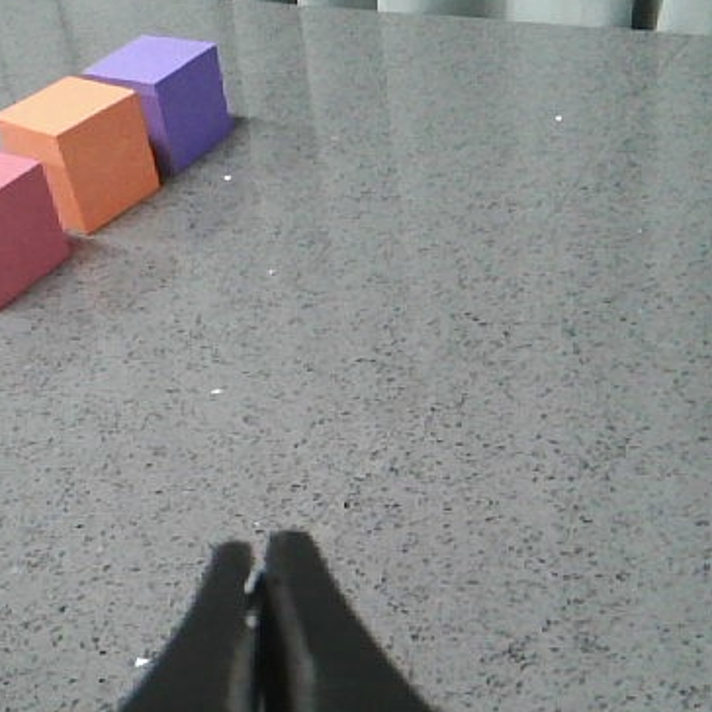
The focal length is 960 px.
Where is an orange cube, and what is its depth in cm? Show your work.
Position in the image: (81, 126)
Edges: (47, 87), (127, 208)
Size in the image = sqrt((127 - 47)**2 + (208 - 87)**2) = 145 px
Actual size ~ 8.3 cm
Depth = focal length * actual size / size in the image = 960 * 8.3 / 145 = 55.0 cm
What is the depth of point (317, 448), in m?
0.385
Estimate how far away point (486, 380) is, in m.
0.402
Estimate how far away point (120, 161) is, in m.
0.551
